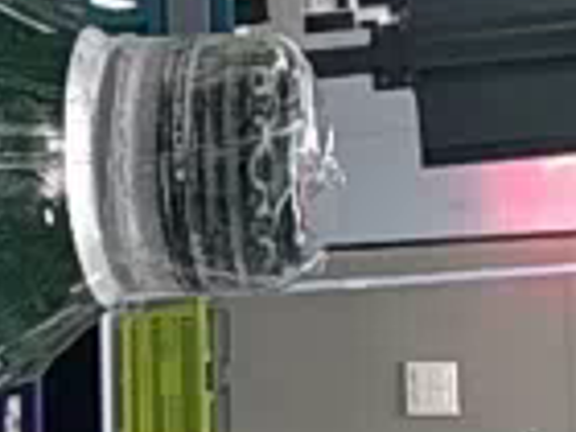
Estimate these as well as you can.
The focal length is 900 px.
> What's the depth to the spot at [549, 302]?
2.137 metres
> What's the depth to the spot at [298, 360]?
2.218 metres
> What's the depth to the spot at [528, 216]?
2.201 metres
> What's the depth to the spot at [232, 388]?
2.235 metres
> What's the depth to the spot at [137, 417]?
1.942 metres
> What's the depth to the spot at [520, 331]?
2.142 metres
